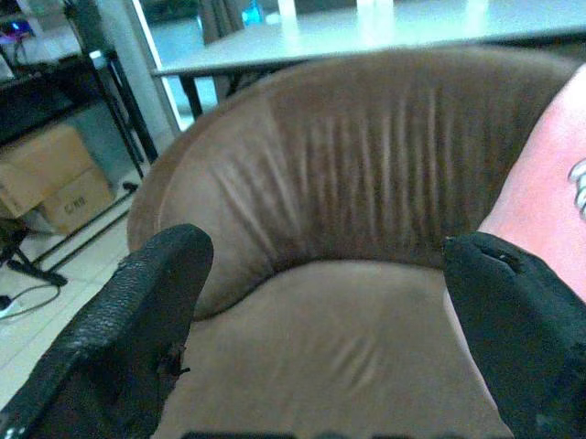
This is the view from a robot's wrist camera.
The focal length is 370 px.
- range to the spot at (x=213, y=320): 683 millimetres
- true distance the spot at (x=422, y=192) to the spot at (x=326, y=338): 298 millimetres
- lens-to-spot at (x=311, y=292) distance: 695 millimetres
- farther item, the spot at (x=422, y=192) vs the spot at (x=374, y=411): The spot at (x=422, y=192)
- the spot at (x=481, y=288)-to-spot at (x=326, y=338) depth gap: 509 millimetres
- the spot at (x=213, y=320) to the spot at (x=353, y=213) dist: 327 millimetres
